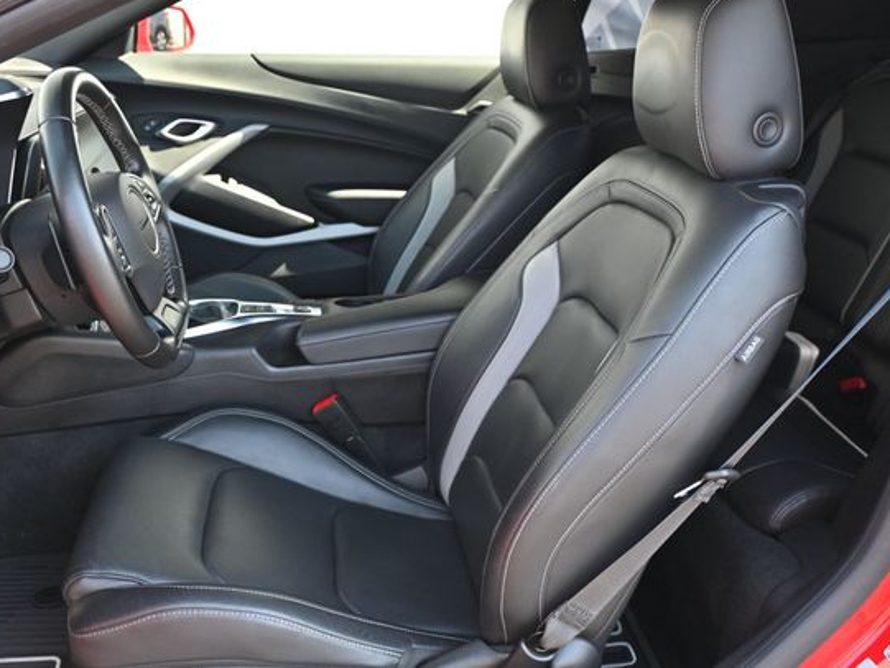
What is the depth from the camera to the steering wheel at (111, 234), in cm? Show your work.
Edge pixels: (62, 68), (162, 366)
Real size across the line of sight ≈ 37.2 cm
Size in the image = √((162 - 62)² + (366 - 68)²) = 314 px
Focal length ≈ 910 px
Distance = focal length × real size / size in the image = 910 × 37.2 / 314 = 107.8 cm
